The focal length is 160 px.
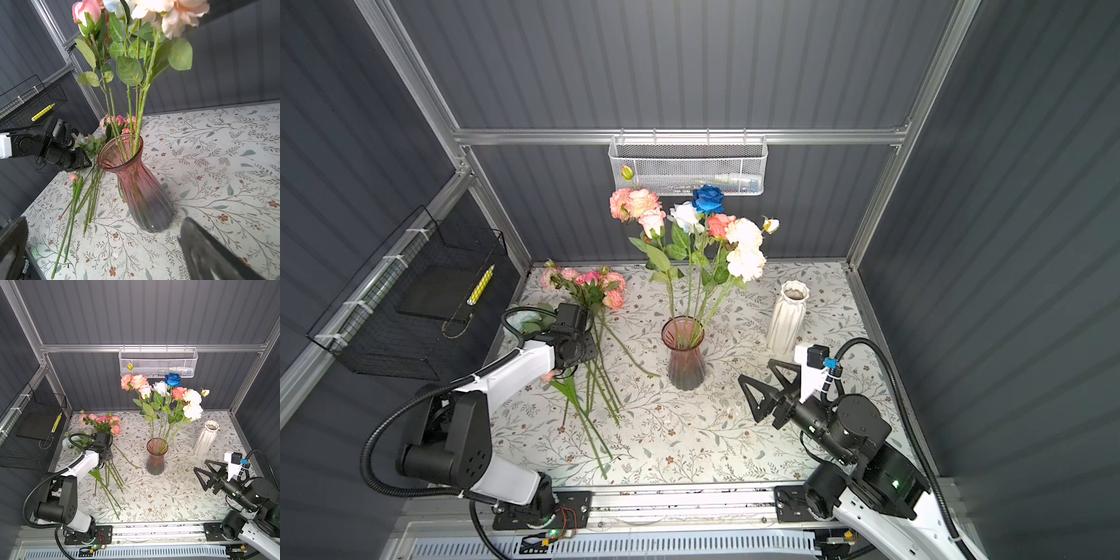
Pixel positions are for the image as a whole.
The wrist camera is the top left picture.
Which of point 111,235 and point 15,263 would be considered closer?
point 15,263

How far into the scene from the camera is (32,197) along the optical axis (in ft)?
2.287

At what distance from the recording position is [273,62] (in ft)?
1.801

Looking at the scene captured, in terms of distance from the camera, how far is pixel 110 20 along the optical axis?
0.276 metres

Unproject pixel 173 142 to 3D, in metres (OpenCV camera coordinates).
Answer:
(0.111, 0.008, 0.608)

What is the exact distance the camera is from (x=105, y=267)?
1.203 feet

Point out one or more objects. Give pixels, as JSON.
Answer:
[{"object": "pink glass vase", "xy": [135, 184]}]

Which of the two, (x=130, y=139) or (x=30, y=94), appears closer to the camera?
(x=130, y=139)

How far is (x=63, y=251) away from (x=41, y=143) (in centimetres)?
30.3

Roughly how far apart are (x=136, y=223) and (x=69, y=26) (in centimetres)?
86.3

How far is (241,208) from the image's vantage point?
385 mm

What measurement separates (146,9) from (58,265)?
557 mm

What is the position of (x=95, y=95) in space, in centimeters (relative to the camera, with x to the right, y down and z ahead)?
(-28.5, -26.5, 96.0)

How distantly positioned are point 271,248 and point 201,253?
1.052ft

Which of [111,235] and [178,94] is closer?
[111,235]

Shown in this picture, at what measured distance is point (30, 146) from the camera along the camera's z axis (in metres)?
0.357

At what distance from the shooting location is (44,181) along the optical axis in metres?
0.747

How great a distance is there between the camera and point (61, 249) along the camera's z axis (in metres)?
0.430
